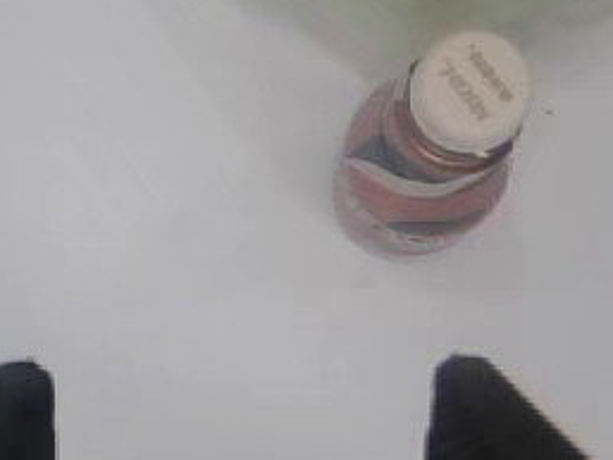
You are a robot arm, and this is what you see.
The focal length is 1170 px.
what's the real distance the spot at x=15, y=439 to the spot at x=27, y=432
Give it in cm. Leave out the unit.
0.4
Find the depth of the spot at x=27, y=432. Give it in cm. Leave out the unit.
10.4
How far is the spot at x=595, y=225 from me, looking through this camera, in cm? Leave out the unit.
48.0
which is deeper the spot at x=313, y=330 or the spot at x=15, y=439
spot at x=313, y=330
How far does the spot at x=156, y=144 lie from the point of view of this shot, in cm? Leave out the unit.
47.8
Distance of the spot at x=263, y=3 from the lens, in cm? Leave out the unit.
48.8
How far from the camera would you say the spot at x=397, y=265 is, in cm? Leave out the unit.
47.5
